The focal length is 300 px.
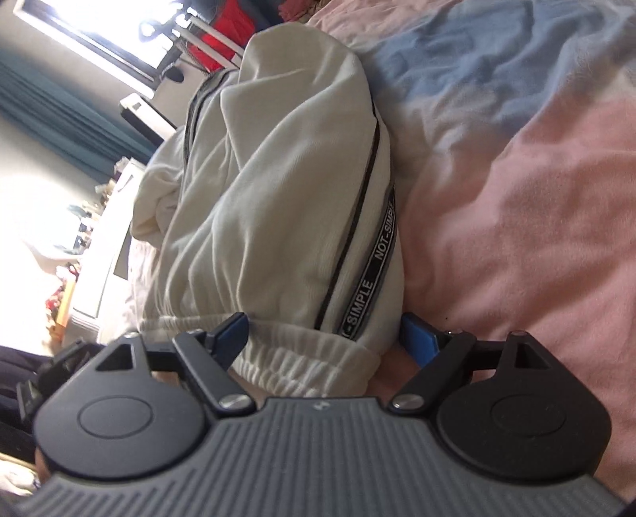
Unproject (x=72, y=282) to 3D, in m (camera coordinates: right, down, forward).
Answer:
(-1.211, 0.163, 1.043)

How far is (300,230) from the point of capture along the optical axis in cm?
14.3

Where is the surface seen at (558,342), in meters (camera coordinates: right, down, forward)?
(0.099, 0.040, 0.091)

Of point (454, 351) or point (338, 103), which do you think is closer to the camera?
point (454, 351)

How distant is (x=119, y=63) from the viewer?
1276 millimetres

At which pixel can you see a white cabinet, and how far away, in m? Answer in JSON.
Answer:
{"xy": [107, 255], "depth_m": 1.208}

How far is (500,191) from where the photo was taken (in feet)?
0.438

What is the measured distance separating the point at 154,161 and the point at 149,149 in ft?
5.075

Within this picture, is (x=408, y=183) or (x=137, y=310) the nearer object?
(x=408, y=183)

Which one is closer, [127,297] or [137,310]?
[137,310]

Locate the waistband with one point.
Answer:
(302, 358)

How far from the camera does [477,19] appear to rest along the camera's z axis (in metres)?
0.201

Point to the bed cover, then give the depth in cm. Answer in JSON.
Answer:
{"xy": [516, 199], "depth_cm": 12.5}

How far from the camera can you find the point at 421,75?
0.215m

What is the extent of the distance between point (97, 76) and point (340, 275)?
2.166m

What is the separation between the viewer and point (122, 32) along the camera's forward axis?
113.8cm

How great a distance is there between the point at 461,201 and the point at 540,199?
47mm

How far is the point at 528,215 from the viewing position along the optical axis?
0.119m

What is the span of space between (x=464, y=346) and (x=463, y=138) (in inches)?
5.18

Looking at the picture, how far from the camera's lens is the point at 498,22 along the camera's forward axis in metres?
0.182
